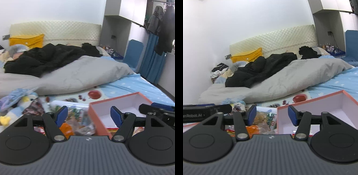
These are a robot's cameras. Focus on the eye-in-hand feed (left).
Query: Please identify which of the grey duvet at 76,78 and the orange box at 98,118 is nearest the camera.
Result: the orange box
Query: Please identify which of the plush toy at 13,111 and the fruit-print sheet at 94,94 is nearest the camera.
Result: the plush toy
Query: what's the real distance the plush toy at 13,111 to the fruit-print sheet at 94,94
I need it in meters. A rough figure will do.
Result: ~0.50 meters
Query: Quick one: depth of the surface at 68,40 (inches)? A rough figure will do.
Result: ~68 inches
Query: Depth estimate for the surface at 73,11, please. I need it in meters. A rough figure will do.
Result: ~1.50 meters
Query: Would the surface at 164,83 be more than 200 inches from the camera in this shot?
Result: no
